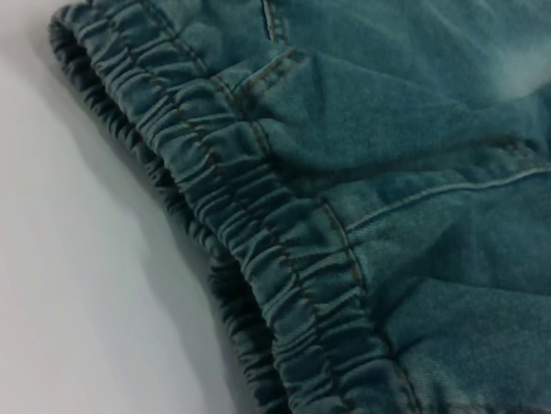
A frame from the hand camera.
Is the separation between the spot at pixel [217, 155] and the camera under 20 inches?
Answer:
Yes.
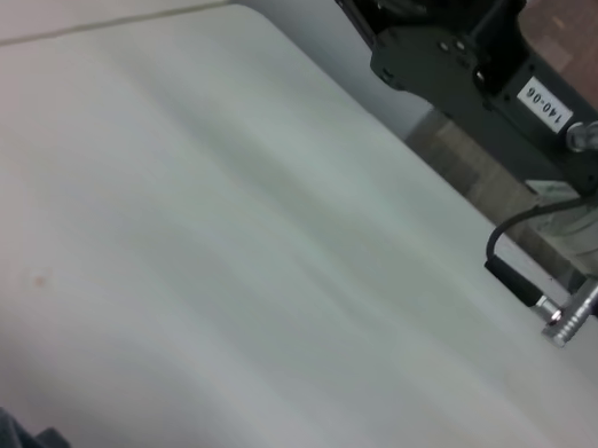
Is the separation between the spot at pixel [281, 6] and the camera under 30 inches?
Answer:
Yes.
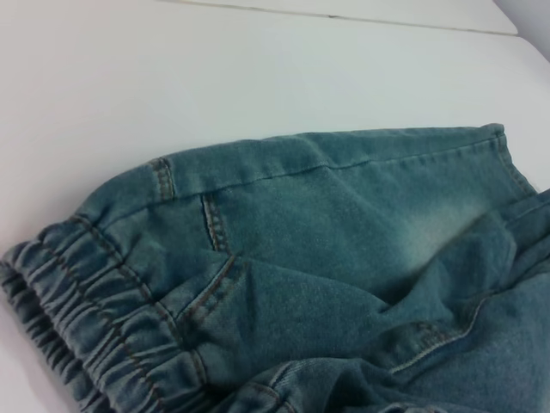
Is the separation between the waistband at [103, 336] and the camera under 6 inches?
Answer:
No.
